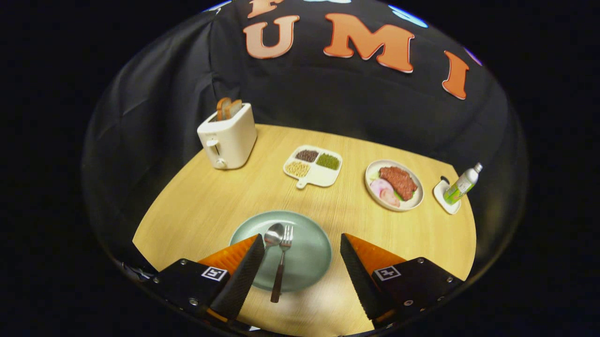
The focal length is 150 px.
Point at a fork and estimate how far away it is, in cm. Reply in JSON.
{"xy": [282, 262], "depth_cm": 25.3}
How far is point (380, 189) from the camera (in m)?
0.393
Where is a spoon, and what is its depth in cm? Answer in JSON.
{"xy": [273, 235], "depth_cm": 29.2}
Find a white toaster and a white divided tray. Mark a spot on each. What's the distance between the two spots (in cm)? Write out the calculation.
White toaster: pixel (228, 138), depth ≈ 35.2 cm
White divided tray: pixel (313, 166), depth ≈ 46.2 cm
Offset across the image ≈ 23.6 cm
Depth offset = 46.2 - 35.2 = 11.0 cm
Straight-line distance = √(offset across the image² + depth offset²) = √(23.6² + 11.0²) = 26.0 cm
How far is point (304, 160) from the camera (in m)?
0.489
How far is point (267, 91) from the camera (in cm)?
61.1
